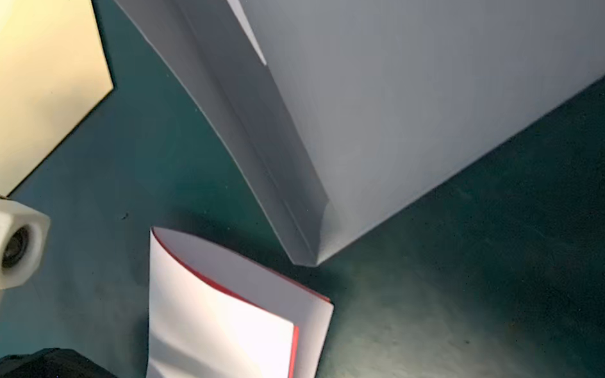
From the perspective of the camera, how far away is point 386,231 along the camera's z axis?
0.468 feet

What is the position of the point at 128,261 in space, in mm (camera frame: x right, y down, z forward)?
(-91, 35, 212)

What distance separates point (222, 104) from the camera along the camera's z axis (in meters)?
0.165

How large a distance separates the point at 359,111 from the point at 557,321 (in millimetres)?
74

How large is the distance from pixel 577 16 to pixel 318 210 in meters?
0.078

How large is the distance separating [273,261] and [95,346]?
0.142m

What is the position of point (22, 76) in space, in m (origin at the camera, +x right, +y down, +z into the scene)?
(-0.192, -0.074, 0.269)

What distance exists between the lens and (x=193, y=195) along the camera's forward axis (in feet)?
0.610

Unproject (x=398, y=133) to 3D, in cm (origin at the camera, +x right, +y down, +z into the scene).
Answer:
(2.6, -1.5, 14.1)

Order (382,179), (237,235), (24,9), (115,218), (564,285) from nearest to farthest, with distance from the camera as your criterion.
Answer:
(564,285), (382,179), (237,235), (115,218), (24,9)

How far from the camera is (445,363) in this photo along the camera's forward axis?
5.27 inches

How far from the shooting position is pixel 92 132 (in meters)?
0.226

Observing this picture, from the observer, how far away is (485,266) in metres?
0.130

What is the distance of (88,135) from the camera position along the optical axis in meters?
0.229

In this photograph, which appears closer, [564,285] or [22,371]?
[564,285]

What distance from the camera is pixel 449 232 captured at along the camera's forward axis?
134 millimetres

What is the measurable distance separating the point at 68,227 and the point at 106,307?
58 mm

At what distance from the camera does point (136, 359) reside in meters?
0.210

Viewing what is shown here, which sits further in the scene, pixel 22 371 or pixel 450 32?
pixel 22 371

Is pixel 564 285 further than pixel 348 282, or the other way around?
pixel 348 282

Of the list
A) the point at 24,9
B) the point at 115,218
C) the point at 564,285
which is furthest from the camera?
the point at 24,9

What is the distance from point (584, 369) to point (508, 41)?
0.077 m

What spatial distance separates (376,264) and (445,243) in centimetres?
2.1
